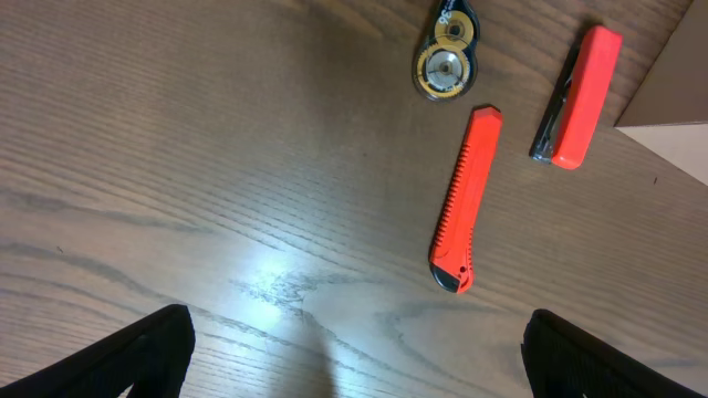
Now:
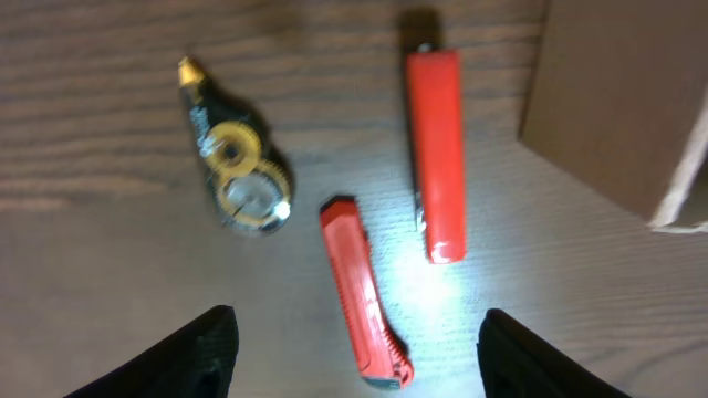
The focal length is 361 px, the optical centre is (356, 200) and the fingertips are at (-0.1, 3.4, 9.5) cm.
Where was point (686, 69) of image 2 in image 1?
out of view
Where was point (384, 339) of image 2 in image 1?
[468, 237]
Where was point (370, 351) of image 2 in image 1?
[454, 240]
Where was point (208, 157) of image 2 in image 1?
[441, 25]
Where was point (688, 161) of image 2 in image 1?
out of view
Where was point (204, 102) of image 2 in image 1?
out of view
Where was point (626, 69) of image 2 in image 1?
out of view
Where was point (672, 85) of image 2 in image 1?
out of view
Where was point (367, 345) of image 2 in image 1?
[455, 234]
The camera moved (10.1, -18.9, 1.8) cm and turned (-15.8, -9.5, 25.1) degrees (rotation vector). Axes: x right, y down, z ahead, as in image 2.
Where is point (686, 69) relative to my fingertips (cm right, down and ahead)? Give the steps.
Same point in image 1: out of view, so can't triangulate
Depth by eye ≈ 10.0 cm
Right of the camera ≈ 9.3 cm
Down from the camera ≈ -3.7 cm
From the fingertips = (right, down, depth) - fingertips = (9.3, -3.7, 10.0) - (-0.1, 3.4, 9.5) = (9.4, -7.1, 0.5) cm
Is that point where the fingertips would close? no
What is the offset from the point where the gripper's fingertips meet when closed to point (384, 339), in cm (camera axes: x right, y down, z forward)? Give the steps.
Same point in image 1: (468, 237)
Lens distortion: small
Without the rotation = (468, 237) rotated by (15.8, 9.5, -25.1) degrees = (524, 68)
Parallax in y = 68 - 339 = -271 px
Pixels from centre = 68 - 200 = -132 px
Depth = (focal length · move down - pixels from centre · move ahead) / parallax = (361 · (-18.9) - (-132) · 1.8) / (-271) = (-6822.9 - (-237.6)) / (-271) = -6585.3 / (-271) = 24.3 cm
Right of the camera = (x - centre x) · depth / focal length = (384 - 356) · 24.3 / 361 = 1.9 cm
Down from the camera = (y - centre y) · depth / focal length = (339 - 200) · 24.3 / 361 = 9.4 cm
From the fingertips = (right, down, depth) - fingertips = (1.9, 9.4, 24.3) - (-0.1, 3.4, 9.5) = (2.0, 6.0, 14.8) cm
Is that point where the fingertips would close? no
